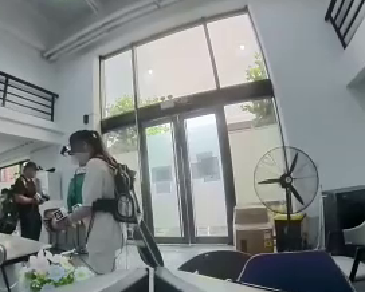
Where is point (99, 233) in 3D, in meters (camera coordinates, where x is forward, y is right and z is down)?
(1.071, -0.489, 0.522)

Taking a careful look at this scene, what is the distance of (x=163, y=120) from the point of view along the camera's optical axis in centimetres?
328.5

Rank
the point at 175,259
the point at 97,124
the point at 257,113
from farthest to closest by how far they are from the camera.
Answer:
the point at 97,124
the point at 257,113
the point at 175,259

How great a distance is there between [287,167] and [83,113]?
3446mm

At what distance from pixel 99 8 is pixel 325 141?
4445 mm

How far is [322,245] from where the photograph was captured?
1837 millimetres

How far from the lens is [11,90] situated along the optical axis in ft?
9.44

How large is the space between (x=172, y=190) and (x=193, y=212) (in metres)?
0.46

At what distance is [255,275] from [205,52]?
3381 mm

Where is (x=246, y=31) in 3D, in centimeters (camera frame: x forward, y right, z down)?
(316.2, 107.3, -190.3)

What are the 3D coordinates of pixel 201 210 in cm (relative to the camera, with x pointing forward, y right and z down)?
(286.2, 29.7, 94.4)

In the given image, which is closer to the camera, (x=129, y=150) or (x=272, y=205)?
(x=272, y=205)

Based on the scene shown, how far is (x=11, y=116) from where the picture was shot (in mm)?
2683

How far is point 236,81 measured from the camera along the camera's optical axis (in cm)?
305.3

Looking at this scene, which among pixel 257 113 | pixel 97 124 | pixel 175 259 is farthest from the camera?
pixel 97 124

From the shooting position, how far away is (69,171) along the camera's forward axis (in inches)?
133.53

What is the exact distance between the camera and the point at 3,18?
264.0cm

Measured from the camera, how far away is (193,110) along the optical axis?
10.280 ft

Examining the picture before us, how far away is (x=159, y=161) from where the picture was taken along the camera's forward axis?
3180mm

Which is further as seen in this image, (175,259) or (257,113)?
(257,113)

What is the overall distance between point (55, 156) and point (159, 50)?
9.338 ft

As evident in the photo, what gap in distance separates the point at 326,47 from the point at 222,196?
262.6 cm

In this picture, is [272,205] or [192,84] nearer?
[272,205]
